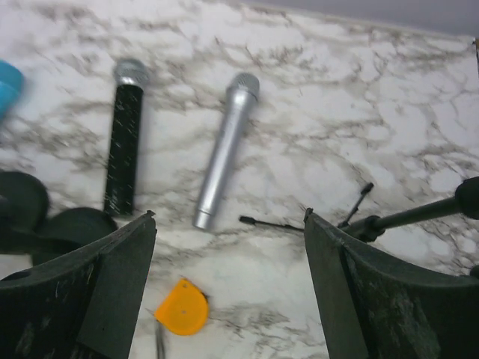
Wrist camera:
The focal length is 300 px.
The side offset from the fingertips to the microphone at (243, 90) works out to 1.1cm right.
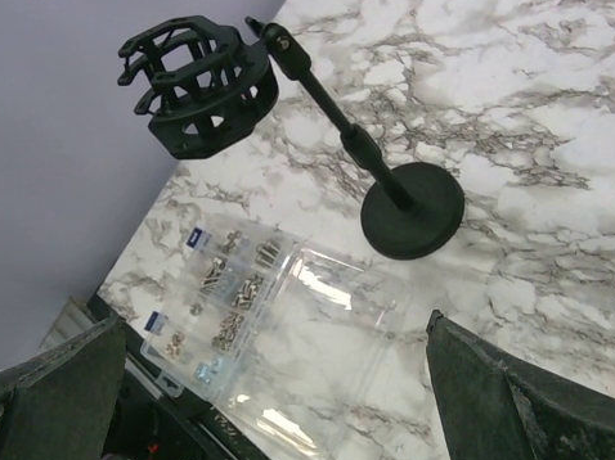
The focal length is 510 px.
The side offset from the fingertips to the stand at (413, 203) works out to 12.9cm right.
